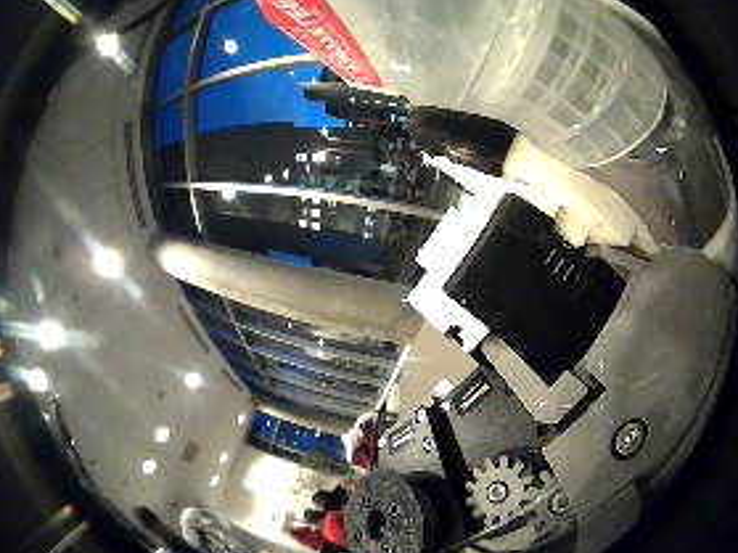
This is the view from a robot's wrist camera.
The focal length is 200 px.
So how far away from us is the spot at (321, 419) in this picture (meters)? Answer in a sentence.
That's 5.39 meters.
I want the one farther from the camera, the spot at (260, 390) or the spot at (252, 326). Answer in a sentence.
The spot at (260, 390) is further.
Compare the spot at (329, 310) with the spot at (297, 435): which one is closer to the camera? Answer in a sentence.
That's the spot at (329, 310).
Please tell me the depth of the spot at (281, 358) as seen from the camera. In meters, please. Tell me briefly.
Looks like 4.11 meters.
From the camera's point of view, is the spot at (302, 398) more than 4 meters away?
yes
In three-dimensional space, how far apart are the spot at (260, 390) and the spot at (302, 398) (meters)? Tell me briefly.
Roughly 1.71 meters in a straight line.
